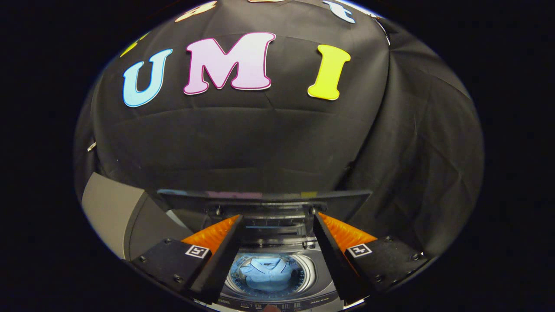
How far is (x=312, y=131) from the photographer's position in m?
0.608

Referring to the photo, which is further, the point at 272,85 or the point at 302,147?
the point at 302,147

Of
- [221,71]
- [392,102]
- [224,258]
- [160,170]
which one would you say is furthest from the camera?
[160,170]

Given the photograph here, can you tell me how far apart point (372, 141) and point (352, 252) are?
2.405ft

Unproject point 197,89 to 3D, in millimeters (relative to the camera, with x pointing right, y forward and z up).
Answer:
(-318, 409, 320)

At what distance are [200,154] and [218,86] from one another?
1.163 feet

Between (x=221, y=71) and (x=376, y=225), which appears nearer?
(x=221, y=71)

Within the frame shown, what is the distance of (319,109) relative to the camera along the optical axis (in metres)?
0.545

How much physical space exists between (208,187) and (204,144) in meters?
0.309

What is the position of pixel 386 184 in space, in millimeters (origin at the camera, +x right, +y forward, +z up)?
(546, 569, -132)

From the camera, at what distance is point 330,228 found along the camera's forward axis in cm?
11.3

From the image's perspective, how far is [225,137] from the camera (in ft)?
1.840

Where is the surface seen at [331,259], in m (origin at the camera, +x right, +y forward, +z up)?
(0.038, 0.074, -0.082)

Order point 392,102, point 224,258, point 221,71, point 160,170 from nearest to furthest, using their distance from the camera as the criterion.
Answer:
1. point 224,258
2. point 221,71
3. point 392,102
4. point 160,170

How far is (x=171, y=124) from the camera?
0.467 meters

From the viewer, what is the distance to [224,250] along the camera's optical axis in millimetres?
78

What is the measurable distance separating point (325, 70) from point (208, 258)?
655mm

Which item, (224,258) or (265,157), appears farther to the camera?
(265,157)

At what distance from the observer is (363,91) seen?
494 mm

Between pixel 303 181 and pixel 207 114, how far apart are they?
2.091 ft

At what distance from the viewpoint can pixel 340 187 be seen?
0.893 meters

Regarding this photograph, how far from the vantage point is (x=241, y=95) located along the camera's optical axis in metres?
0.467

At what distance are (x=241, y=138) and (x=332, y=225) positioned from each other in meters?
0.540
